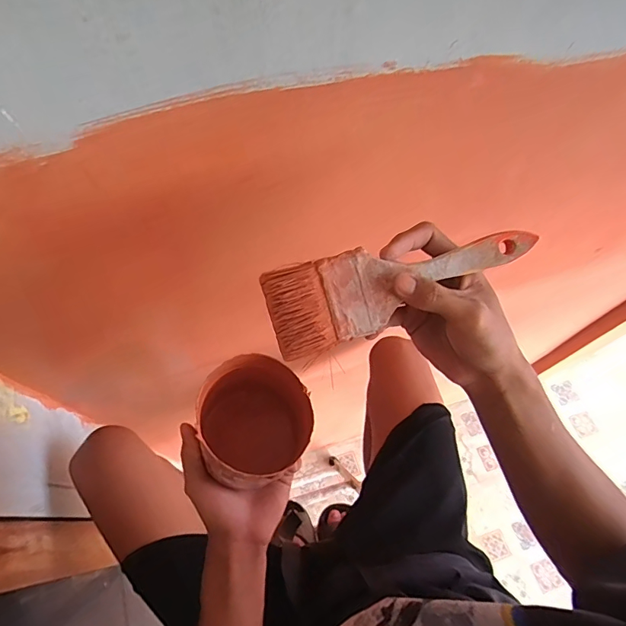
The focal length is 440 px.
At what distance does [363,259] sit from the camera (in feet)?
1.034

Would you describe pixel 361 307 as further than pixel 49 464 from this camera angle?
No

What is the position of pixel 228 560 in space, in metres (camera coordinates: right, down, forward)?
(-0.076, 0.224, 0.400)

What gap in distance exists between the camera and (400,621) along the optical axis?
1.191 ft

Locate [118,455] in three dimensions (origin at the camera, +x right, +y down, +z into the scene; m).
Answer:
(-0.272, 0.198, 0.619)

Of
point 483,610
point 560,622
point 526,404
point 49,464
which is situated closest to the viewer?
point 560,622

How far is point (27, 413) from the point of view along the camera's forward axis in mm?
587

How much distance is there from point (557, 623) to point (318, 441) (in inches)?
72.30

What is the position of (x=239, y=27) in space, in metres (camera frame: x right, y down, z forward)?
(-0.045, -0.175, 0.271)

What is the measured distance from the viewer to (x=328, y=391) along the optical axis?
192.0 cm

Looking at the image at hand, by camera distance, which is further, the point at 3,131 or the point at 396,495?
the point at 396,495

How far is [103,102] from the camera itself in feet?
0.949

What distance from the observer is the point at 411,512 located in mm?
626

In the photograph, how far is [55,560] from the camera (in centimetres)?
56.8

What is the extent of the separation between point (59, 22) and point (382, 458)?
1.998 ft

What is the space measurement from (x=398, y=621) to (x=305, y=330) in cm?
25.9

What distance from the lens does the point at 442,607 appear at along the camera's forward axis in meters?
0.333

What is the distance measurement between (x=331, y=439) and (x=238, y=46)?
1871 millimetres

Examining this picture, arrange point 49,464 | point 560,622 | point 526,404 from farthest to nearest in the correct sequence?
1. point 49,464
2. point 526,404
3. point 560,622

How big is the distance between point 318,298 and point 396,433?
418 mm

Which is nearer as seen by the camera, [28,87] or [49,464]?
[28,87]

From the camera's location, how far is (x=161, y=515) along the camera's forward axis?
603 millimetres

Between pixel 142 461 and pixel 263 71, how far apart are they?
536 millimetres
